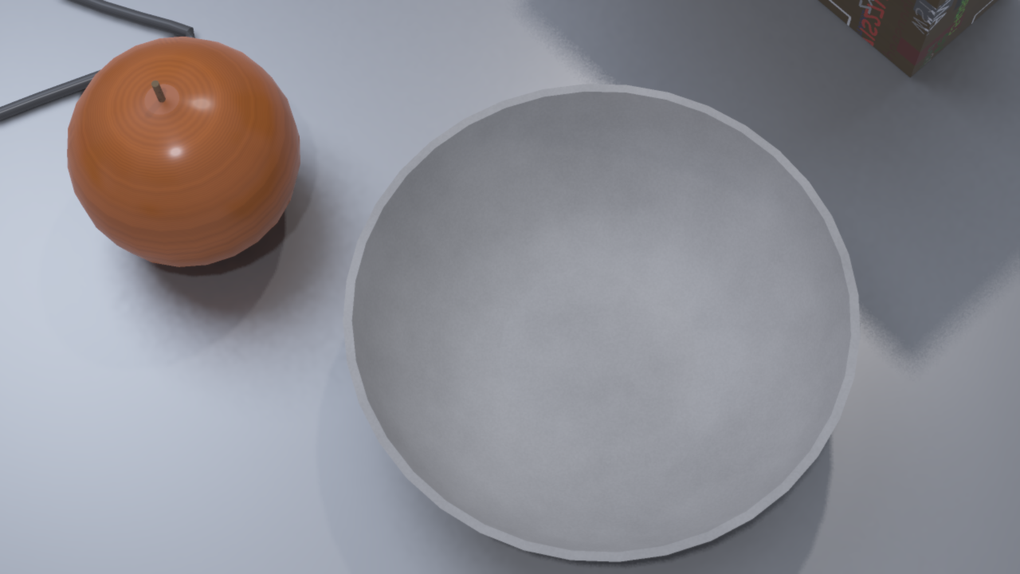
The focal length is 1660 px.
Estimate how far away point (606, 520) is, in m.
0.546
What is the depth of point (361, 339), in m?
0.548
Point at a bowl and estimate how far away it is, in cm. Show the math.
Position in the image: (602, 322)
Opposite edges: (346, 355), (857, 289)
Size in pixels = sqrt((857 - 346)**2 + (355 - 289)**2) = 515 px
Actual size ~ 16.9 cm
Depth = focal length * actual size / size in pixels = 1660 * 16.9 / 515 = 54.5 cm
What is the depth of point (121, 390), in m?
0.587
